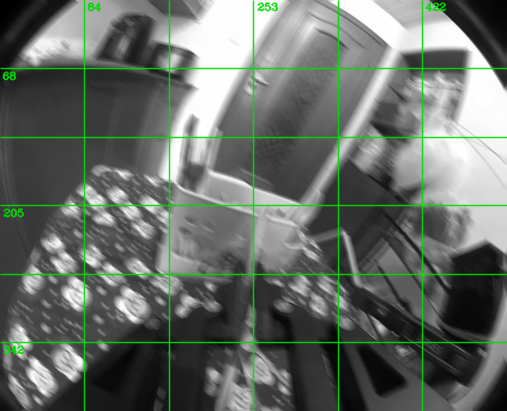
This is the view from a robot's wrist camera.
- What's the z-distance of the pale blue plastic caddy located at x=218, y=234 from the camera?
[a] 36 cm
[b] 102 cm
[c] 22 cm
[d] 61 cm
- [c] 22 cm
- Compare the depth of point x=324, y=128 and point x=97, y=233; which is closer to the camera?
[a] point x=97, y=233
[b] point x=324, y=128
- [a] point x=97, y=233
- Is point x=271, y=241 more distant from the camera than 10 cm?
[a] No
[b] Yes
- [b] Yes
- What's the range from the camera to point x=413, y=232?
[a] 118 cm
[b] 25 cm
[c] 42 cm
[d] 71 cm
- [c] 42 cm
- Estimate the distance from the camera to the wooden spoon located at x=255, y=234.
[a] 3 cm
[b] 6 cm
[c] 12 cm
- [c] 12 cm
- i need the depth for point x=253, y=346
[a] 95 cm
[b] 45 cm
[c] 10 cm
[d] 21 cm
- [d] 21 cm
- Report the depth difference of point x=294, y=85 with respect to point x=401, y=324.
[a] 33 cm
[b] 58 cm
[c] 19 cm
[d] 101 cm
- [d] 101 cm
